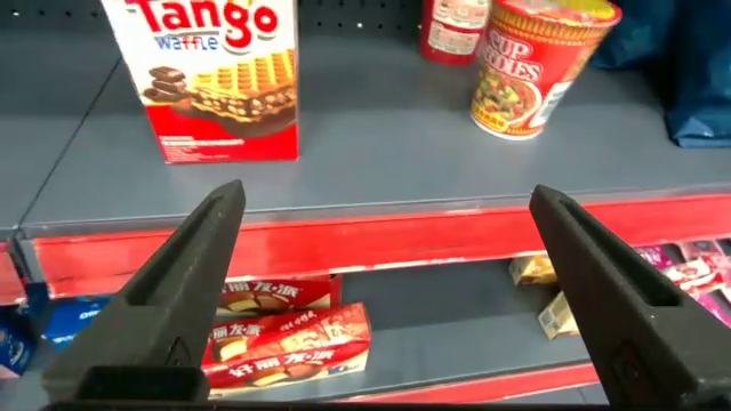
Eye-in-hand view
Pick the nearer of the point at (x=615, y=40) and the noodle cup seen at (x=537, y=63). noodle cup seen at (x=537, y=63)
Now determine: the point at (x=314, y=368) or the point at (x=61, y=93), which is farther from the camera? point at (x=314, y=368)
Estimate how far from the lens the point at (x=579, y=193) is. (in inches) 11.8
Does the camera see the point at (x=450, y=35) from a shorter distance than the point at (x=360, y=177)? no
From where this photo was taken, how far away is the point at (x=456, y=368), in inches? 26.5
